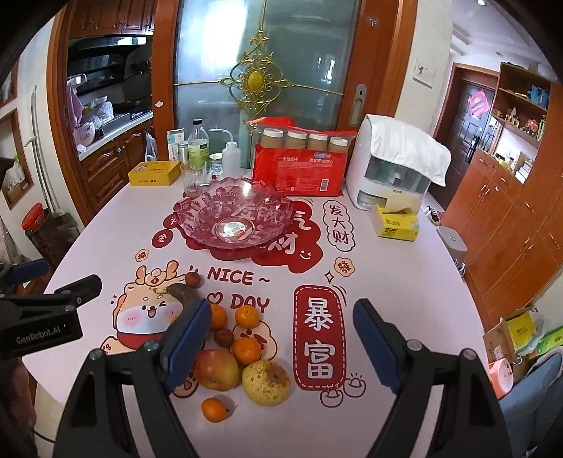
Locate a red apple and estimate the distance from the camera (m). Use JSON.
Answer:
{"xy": [216, 368], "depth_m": 0.244}

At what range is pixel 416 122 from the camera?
0.58 meters

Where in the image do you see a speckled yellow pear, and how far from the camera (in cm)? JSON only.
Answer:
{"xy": [266, 382], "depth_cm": 24.0}

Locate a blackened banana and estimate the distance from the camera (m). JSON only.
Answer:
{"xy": [184, 294], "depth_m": 0.343}

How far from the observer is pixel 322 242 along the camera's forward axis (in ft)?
1.73

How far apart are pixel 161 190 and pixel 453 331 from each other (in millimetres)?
936

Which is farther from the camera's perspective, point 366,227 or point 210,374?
point 366,227

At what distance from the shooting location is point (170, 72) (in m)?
0.50

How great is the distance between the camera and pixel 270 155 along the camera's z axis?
55.3 centimetres

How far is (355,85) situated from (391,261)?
57.0 centimetres

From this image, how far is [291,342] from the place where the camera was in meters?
0.34

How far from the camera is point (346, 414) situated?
253mm

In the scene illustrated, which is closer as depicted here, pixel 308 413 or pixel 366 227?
pixel 308 413

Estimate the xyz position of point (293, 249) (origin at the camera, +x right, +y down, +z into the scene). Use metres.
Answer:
(0.027, 0.018, 0.498)

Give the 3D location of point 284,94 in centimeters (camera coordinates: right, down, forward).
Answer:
(0.9, -49.4, 59.8)

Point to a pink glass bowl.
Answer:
(232, 219)

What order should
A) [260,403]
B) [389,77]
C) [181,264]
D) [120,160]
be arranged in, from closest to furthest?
[260,403], [181,264], [389,77], [120,160]

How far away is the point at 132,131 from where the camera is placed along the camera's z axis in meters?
1.29

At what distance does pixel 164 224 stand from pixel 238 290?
0.28 m

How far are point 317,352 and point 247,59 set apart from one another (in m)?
0.82

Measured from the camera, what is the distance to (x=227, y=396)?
26.0cm
